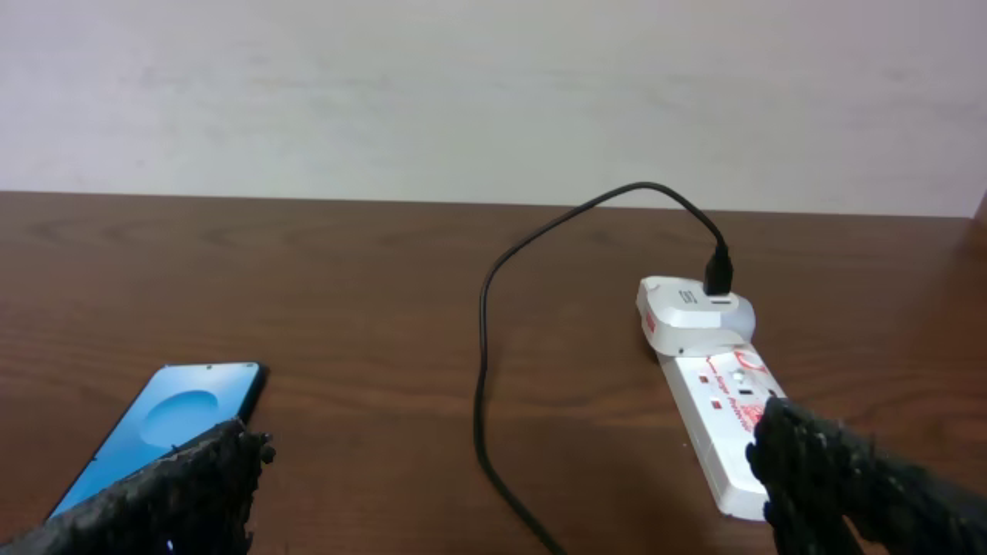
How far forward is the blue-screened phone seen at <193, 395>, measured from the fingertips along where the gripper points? 18.9 cm.
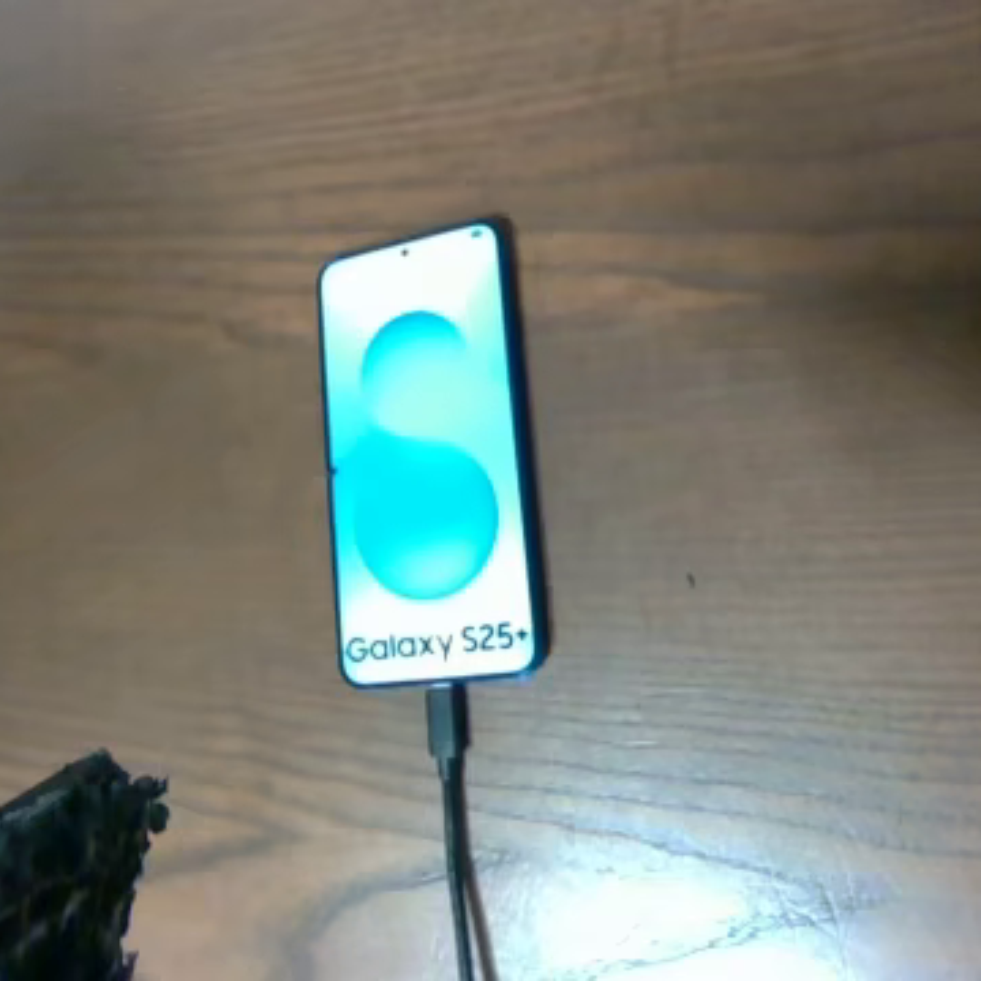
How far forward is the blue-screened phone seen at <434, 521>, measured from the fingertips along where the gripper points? 19.3 cm.
